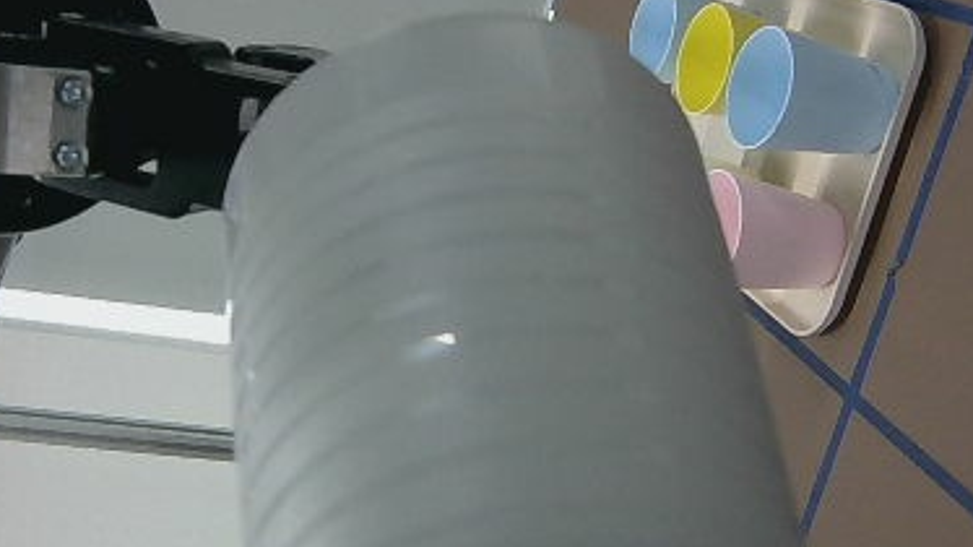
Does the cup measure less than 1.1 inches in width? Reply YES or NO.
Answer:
NO
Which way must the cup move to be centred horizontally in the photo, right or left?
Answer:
left
